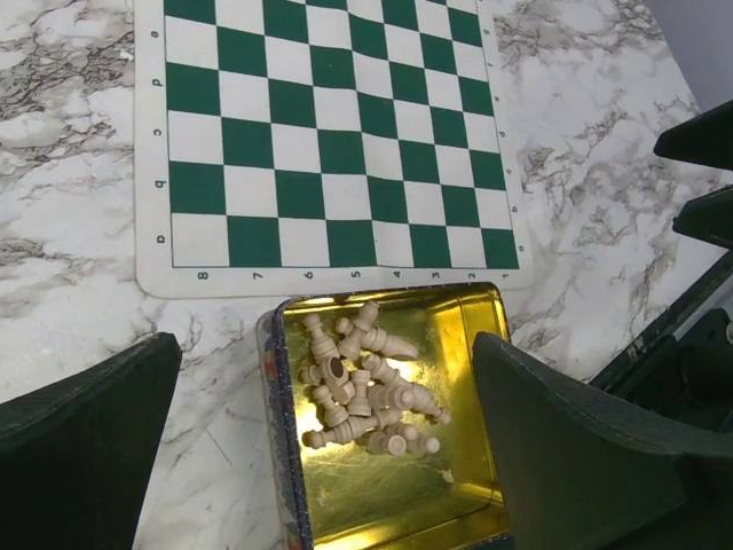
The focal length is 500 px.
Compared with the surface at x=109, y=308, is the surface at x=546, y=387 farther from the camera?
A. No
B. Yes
A
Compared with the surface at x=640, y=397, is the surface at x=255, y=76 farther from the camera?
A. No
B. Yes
A
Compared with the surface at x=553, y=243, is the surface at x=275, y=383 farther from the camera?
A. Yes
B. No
B
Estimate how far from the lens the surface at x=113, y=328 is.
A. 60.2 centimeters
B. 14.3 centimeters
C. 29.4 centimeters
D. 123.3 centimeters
C
